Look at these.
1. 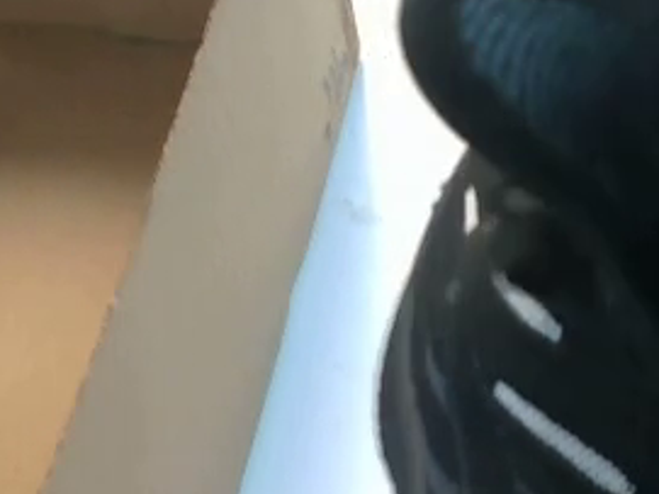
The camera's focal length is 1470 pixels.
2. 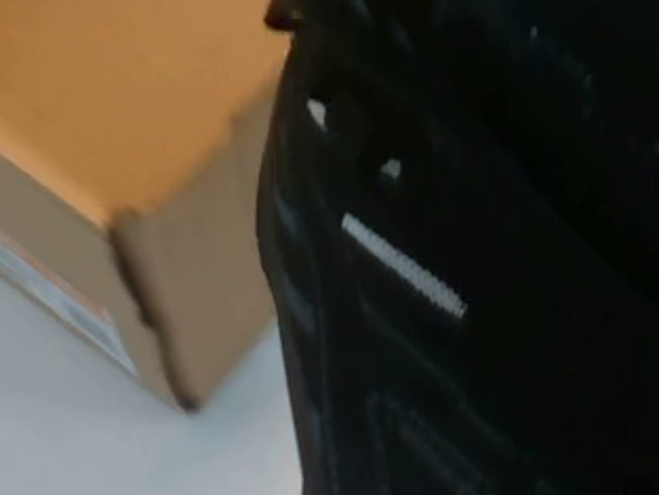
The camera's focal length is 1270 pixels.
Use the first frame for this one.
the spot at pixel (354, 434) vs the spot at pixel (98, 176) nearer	spot at pixel (354, 434)
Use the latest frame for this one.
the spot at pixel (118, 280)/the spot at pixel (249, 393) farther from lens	spot at pixel (249, 393)
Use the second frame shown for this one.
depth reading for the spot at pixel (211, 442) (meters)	0.378
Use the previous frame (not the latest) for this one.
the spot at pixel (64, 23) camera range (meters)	0.595
